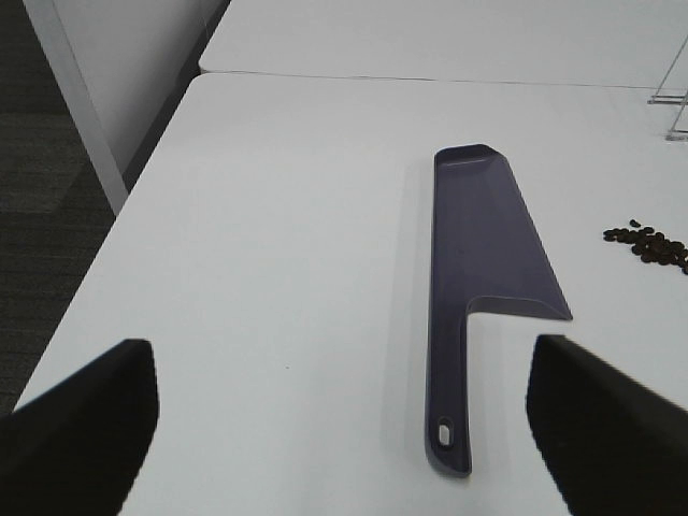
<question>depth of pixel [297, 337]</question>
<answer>16.9 in</answer>
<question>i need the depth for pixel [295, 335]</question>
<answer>16.9 in</answer>
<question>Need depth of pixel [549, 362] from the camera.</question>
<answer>4.4 in</answer>
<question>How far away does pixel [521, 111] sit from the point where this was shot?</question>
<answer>24.4 in</answer>
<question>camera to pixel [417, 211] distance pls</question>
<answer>20.5 in</answer>
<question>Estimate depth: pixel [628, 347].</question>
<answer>16.5 in</answer>
